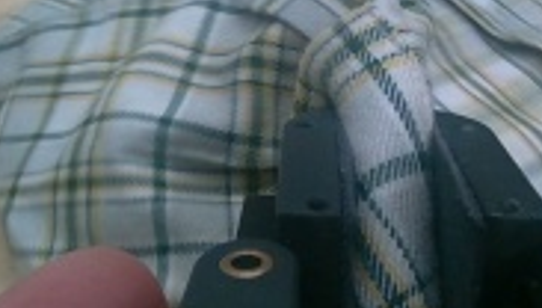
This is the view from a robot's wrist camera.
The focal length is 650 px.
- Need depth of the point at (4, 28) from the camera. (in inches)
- The depth is 9.1 inches.
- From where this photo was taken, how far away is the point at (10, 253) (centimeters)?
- Depth: 18.1 centimeters.
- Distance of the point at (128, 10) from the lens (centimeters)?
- I'd say 22.0 centimeters.
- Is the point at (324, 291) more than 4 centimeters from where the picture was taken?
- Yes
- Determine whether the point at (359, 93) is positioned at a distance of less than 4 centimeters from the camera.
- No
